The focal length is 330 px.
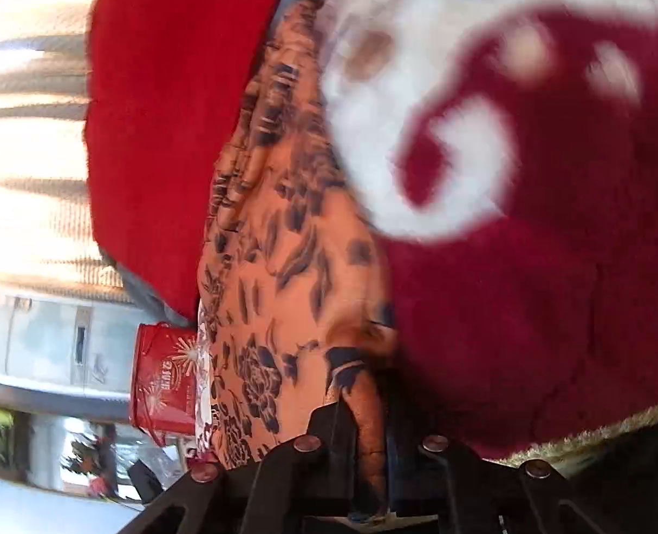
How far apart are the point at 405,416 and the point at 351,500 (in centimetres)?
3.4

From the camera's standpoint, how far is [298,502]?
0.202ft

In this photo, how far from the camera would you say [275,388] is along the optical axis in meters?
0.18

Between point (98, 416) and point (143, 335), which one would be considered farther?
point (98, 416)

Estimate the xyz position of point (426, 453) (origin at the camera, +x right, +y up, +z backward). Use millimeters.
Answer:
(24, -48, -73)

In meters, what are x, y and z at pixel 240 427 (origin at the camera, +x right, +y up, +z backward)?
(-0.078, -0.133, -0.252)

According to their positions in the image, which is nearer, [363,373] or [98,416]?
[363,373]

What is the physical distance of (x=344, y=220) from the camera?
0.430ft

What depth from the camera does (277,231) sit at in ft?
0.62

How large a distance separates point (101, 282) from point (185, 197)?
863mm

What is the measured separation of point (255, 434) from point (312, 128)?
20.7 cm

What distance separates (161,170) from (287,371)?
67.6cm

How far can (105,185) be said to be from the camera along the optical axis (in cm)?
72.0

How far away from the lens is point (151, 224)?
77.7 cm

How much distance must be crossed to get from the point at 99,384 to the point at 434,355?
1.67m

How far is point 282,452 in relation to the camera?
0.07 m

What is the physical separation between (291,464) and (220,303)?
9.55 inches

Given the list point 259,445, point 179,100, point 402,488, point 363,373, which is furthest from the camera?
point 179,100

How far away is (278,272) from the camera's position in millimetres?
181

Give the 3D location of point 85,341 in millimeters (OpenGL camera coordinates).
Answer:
(-1152, -322, -1228)

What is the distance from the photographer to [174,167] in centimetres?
65.7

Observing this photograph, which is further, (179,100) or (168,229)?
(168,229)

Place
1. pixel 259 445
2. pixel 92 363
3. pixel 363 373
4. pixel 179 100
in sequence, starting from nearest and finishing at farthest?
pixel 363 373
pixel 259 445
pixel 179 100
pixel 92 363
